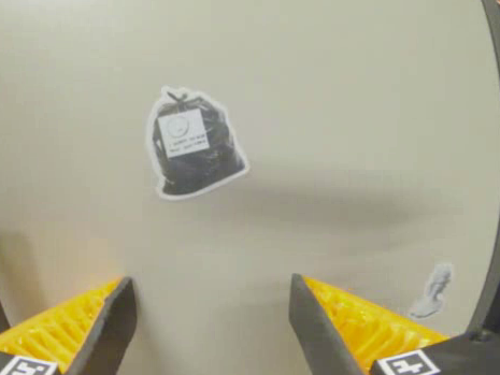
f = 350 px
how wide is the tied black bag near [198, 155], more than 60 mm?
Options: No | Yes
No

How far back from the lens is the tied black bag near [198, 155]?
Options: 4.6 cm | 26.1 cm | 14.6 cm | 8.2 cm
14.6 cm

